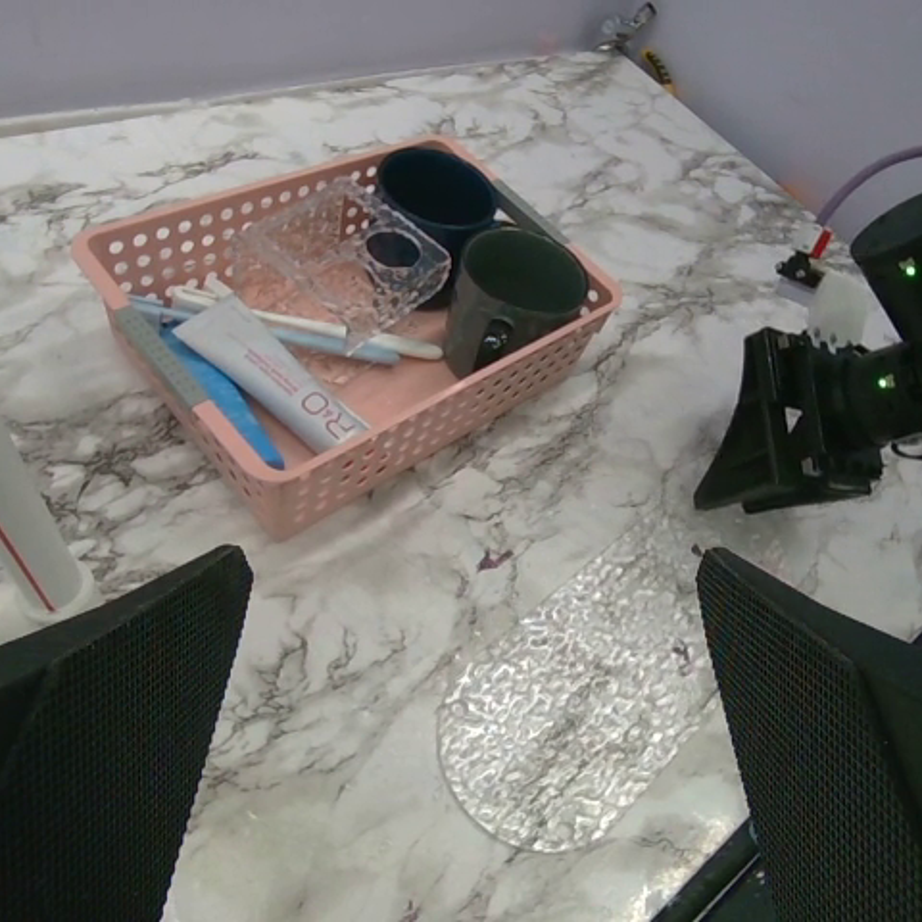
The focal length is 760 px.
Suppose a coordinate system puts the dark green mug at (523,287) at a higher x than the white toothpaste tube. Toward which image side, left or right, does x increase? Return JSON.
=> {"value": "right"}
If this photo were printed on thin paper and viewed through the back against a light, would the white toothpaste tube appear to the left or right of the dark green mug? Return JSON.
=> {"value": "right"}
